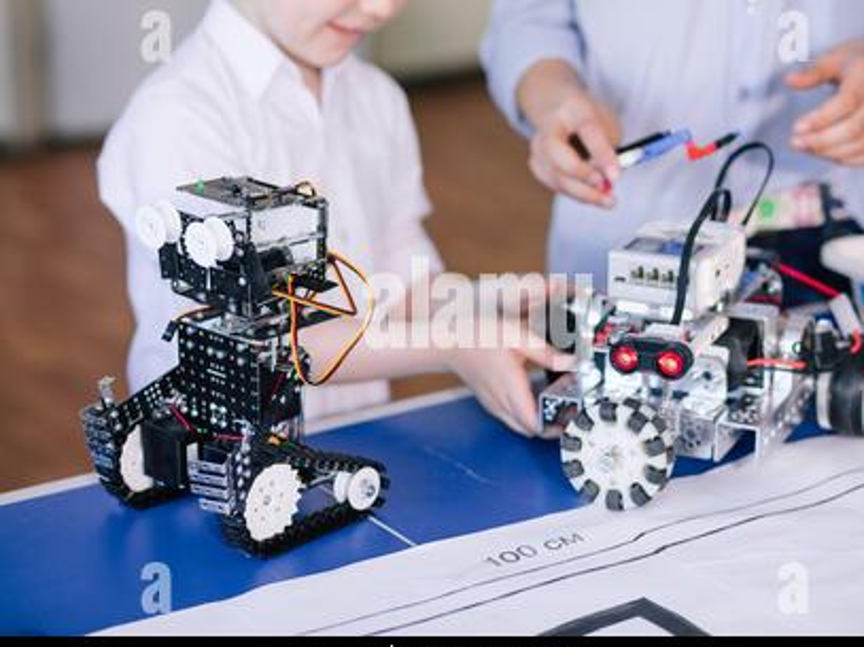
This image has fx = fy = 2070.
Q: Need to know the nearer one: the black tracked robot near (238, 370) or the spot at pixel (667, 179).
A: black tracked robot near (238, 370)
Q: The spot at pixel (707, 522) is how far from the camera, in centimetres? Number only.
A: 159.4
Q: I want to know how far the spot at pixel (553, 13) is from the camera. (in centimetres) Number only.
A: 210.8
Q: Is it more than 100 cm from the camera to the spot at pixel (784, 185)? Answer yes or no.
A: yes
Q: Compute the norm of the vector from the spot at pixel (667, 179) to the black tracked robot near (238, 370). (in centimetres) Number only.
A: 71.4
